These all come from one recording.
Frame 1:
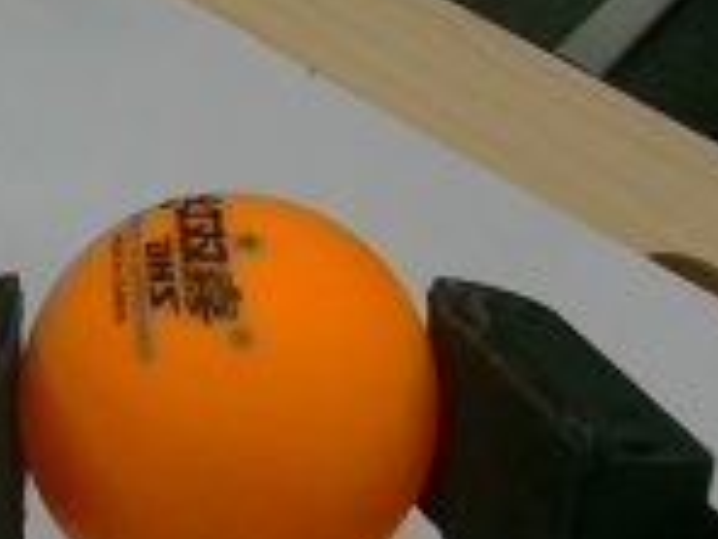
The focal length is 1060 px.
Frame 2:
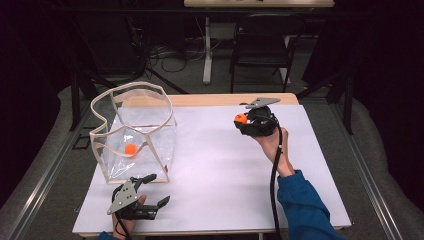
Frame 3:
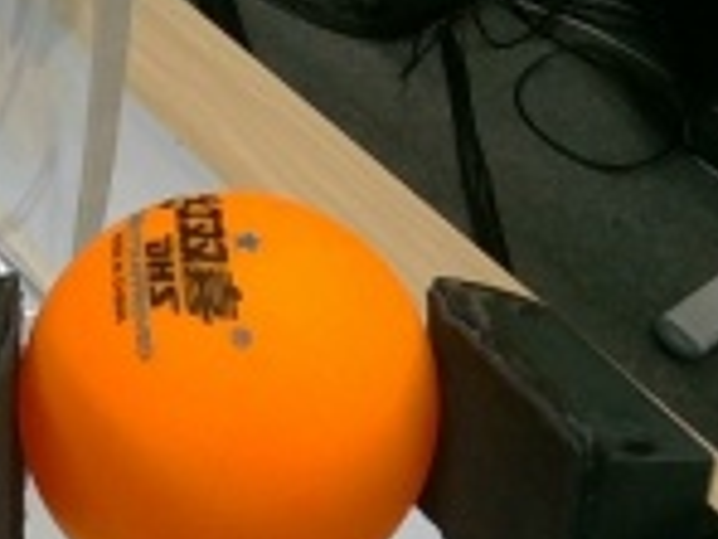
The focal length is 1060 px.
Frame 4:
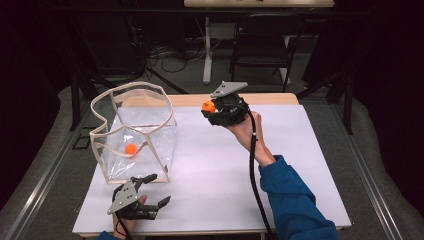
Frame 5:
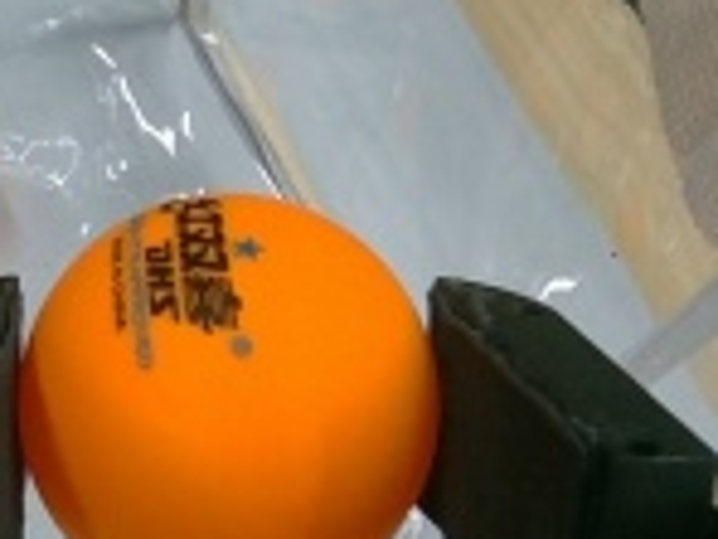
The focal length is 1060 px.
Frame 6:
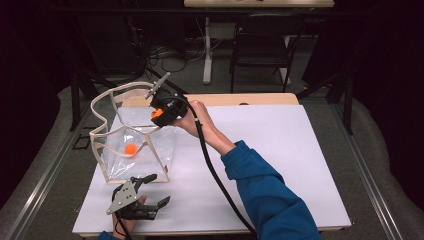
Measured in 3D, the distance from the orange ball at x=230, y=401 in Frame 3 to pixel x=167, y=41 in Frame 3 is 19.3 inches.
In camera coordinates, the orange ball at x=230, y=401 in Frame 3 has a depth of 3.2 inches.
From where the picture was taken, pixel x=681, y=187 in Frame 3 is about 67.4 inches away.
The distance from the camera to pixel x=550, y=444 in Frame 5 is 3.0 inches.
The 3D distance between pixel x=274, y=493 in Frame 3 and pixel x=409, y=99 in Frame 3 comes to 62.9 inches.
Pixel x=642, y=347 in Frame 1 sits 12.9 inches from the camera.
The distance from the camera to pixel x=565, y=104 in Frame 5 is 18.1 inches.
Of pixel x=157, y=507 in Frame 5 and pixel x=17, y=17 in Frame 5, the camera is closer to pixel x=157, y=507 in Frame 5.
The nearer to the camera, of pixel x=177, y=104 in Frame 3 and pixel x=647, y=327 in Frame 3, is pixel x=177, y=104 in Frame 3.
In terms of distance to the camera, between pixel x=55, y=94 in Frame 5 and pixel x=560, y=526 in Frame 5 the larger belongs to pixel x=55, y=94 in Frame 5.
